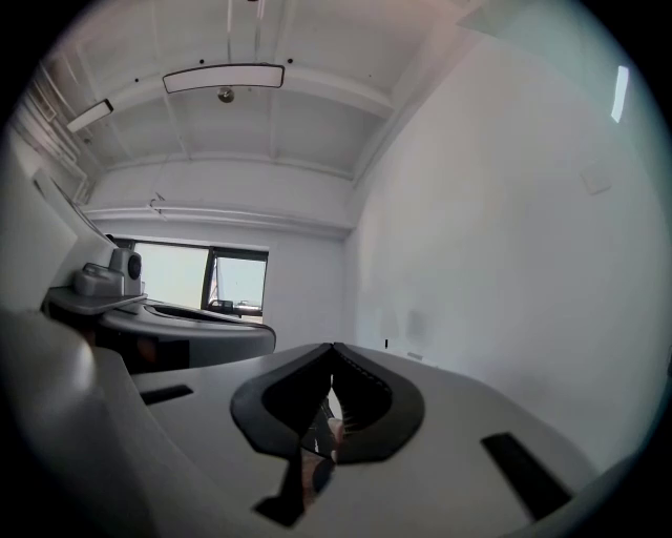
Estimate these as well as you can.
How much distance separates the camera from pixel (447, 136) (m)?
around 0.644 m
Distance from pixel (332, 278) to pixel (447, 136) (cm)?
around 191.1 cm
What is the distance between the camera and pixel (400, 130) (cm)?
around 107.6 cm
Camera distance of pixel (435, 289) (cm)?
around 77.1 cm
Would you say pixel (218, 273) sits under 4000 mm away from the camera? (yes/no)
yes
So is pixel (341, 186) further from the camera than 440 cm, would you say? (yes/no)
no
